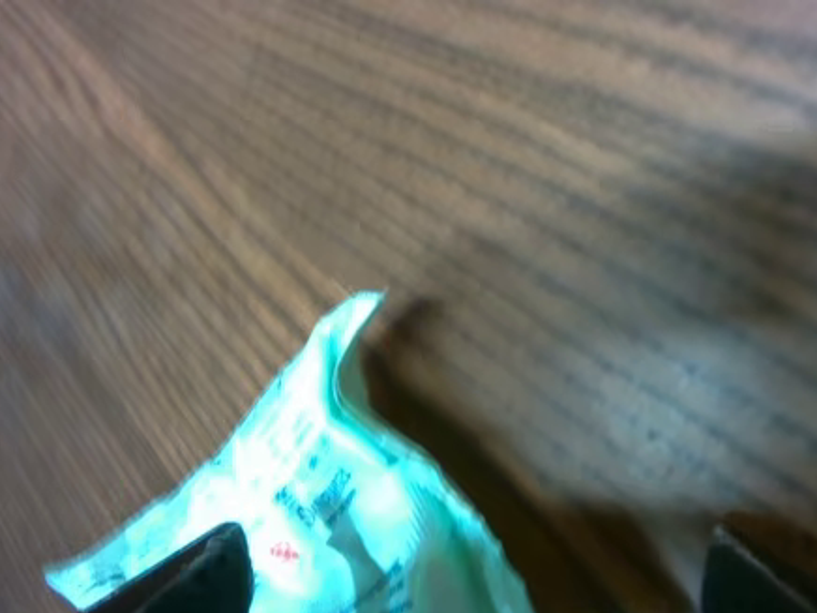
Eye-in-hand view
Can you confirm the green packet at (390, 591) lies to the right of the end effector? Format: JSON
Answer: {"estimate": false}
